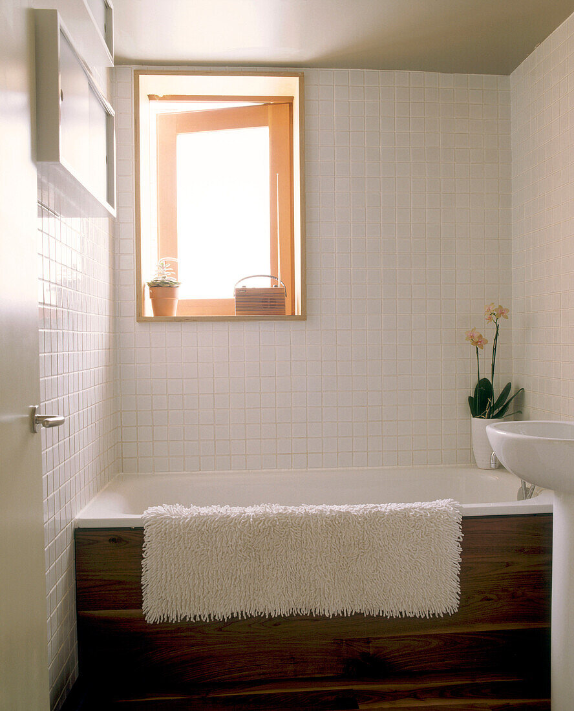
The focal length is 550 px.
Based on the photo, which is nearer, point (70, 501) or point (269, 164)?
point (70, 501)

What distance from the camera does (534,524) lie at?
1.86 metres

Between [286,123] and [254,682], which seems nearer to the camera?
[254,682]

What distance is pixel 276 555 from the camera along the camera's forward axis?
68.2 inches

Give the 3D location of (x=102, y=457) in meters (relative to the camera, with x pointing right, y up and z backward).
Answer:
(-0.74, -0.41, -2.20)

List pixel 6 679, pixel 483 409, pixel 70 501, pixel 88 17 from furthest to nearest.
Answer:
pixel 483 409 > pixel 70 501 > pixel 88 17 > pixel 6 679

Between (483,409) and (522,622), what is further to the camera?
(483,409)

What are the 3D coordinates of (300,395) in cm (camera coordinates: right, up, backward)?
(6, -19, -254)

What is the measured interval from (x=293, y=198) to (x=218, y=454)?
1.30m

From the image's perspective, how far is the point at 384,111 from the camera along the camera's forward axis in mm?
2529

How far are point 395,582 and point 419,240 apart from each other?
152 cm

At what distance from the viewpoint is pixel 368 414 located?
2561mm

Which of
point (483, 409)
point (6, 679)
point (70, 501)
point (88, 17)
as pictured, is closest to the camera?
point (6, 679)

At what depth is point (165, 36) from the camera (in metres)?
2.22

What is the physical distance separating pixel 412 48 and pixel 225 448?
191 cm

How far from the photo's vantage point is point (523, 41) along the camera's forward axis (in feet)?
7.44

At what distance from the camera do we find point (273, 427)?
8.29 ft

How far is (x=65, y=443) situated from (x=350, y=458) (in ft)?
4.29

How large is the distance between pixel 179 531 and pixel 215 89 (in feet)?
6.55

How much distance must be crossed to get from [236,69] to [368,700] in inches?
99.7

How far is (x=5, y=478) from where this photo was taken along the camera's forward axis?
1.02 metres

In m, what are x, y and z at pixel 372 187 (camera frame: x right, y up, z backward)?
(0.39, 0.77, -2.53)

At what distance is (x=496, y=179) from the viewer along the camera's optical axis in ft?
8.50
